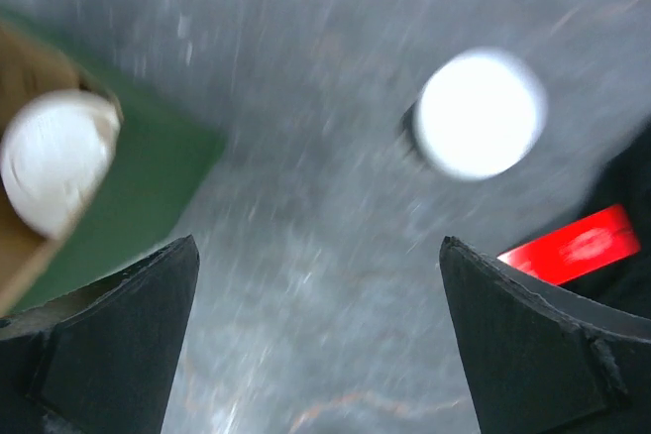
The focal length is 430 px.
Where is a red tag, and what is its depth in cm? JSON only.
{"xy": [595, 241], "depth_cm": 40.4}
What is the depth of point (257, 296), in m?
0.392
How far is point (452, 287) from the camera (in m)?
0.137
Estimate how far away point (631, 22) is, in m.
0.426
